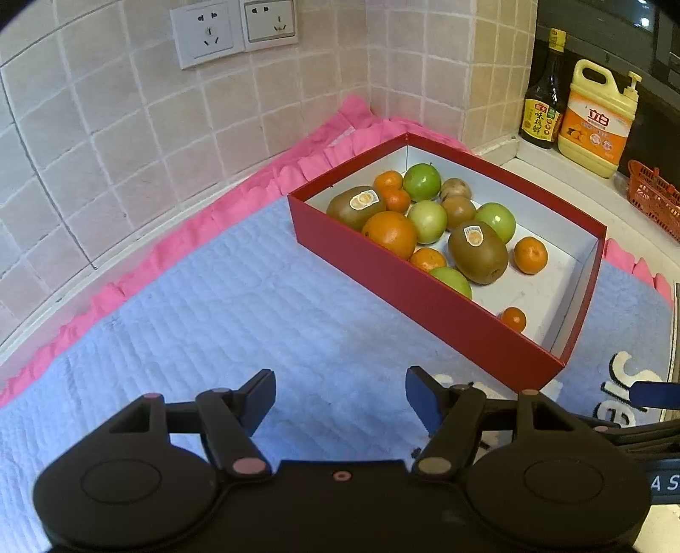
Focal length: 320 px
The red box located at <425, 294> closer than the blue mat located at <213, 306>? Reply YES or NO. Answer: YES
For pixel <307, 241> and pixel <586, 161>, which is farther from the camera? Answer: pixel <586, 161>
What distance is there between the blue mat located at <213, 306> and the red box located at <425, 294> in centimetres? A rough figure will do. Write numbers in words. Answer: twenty-one centimetres
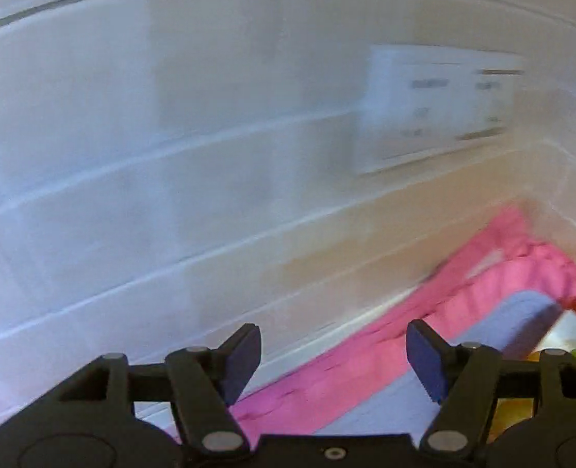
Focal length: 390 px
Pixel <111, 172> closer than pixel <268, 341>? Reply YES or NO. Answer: YES
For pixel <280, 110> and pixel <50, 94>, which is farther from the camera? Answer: pixel <280, 110>
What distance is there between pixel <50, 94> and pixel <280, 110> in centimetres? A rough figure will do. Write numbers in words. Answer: eleven centimetres
